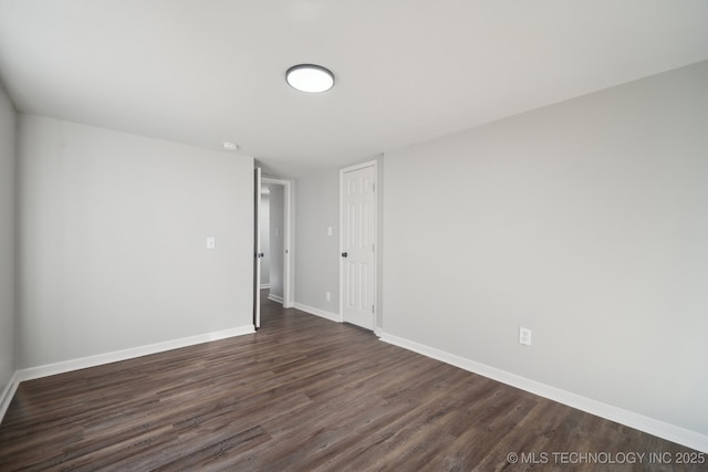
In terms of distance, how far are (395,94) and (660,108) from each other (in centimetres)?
170

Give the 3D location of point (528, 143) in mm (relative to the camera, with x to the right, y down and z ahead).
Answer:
(1447, -772, 2418)

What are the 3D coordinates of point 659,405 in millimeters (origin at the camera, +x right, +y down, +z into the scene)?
(1937, 1072, 1844)

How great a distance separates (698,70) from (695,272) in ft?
4.01

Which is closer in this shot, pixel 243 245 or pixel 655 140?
pixel 655 140

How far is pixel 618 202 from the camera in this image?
6.58 ft

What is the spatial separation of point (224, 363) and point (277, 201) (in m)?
3.34

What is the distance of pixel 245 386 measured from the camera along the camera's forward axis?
2.44 m

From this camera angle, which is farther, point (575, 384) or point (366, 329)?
point (366, 329)

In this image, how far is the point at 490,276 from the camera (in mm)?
2639

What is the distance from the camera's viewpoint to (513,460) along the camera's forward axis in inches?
64.5

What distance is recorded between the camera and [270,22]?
4.68ft

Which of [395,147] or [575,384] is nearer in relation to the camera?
[575,384]

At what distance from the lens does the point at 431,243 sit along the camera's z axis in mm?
3102

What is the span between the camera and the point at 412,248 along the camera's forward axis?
130 inches

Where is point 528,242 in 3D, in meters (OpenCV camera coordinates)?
(1.44, 0.06, 2.41)

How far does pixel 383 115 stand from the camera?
2.50 metres

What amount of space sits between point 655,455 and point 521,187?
6.16ft

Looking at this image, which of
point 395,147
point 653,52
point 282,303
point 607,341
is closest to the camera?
point 653,52

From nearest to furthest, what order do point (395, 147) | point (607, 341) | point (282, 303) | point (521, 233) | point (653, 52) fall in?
point (653, 52)
point (607, 341)
point (521, 233)
point (395, 147)
point (282, 303)

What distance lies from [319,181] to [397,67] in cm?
298

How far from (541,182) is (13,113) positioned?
4.31 meters

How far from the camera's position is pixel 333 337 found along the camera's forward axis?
364 cm
